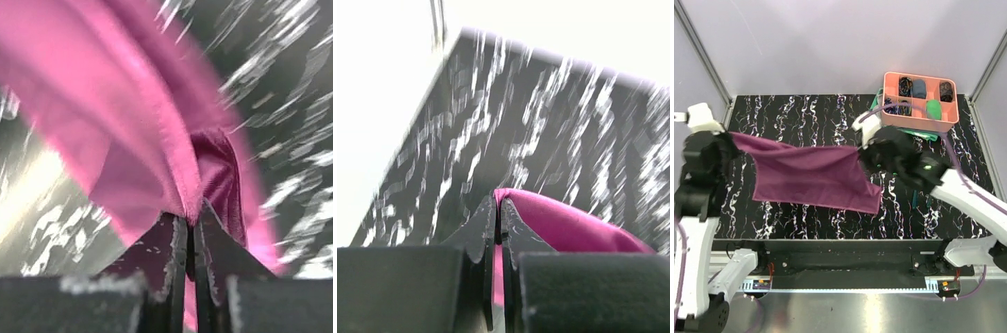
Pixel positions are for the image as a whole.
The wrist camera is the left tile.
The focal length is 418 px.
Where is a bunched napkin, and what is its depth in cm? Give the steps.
Position in the image: (63, 70)
Opposite edges: (26, 117), (158, 4)
Apparent size = √((158 − 26)² + (117 − 4)²) = 174 px
Real size ≈ 17.2 cm
Depth = focal length × real size ÷ apparent size = 418 × 17.2 ÷ 174 = 41.3 cm
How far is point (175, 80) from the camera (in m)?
0.413
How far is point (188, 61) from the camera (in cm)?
41.5
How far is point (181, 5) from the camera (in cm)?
42.2
